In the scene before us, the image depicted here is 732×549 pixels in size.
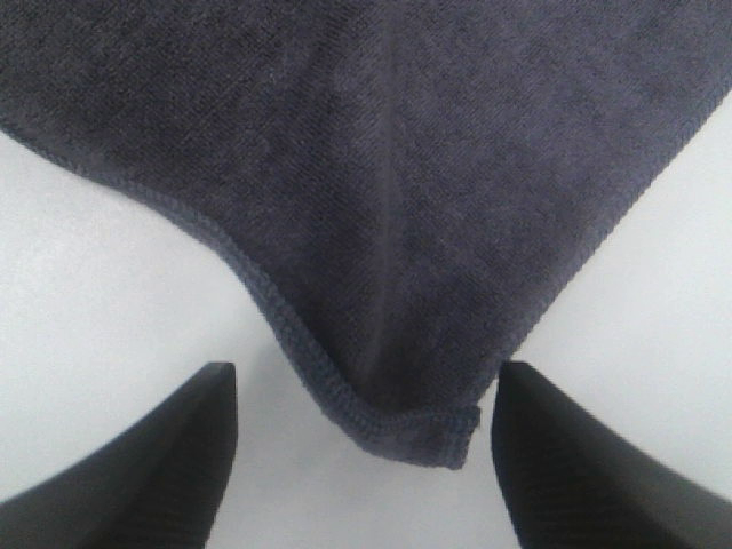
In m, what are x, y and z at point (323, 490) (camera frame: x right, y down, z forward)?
(-0.012, 0.065, 0.159)

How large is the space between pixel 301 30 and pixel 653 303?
139 millimetres

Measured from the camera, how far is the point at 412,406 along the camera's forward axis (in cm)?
15.8

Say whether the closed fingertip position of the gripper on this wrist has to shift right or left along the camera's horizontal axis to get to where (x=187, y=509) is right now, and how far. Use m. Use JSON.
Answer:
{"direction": "left", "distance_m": 0.028}

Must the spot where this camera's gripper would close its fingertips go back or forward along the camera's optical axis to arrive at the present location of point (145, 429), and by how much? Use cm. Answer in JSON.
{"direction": "back", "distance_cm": 3.3}

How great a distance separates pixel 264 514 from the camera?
0.155m

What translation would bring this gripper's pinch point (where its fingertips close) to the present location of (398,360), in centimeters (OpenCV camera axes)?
(0.9, -0.2, 3.8)

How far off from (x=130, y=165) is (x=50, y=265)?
0.107ft

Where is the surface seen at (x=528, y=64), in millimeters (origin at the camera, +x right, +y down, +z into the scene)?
(50, -59, 179)

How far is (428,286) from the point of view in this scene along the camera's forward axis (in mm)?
164

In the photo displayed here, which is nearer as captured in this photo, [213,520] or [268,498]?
[213,520]

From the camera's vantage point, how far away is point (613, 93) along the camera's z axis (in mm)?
186

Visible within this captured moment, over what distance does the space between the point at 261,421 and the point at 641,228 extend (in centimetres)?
13.4

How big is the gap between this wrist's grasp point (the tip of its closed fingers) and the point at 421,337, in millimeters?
44

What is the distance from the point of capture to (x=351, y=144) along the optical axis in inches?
6.27

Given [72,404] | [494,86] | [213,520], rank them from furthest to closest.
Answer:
[494,86] > [72,404] > [213,520]

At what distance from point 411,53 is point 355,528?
5.38 inches

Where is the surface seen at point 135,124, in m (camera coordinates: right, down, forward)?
(-0.061, -0.034, 0.152)

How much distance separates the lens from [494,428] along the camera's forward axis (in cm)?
12.2

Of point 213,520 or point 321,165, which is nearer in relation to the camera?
point 213,520

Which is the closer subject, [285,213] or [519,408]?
[519,408]

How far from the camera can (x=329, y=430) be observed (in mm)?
161

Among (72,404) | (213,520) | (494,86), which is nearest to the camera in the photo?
(213,520)

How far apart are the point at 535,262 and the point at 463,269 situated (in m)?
0.024

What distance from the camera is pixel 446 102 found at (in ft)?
0.558

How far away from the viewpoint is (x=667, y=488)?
2.90 inches

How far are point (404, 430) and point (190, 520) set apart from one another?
0.068m
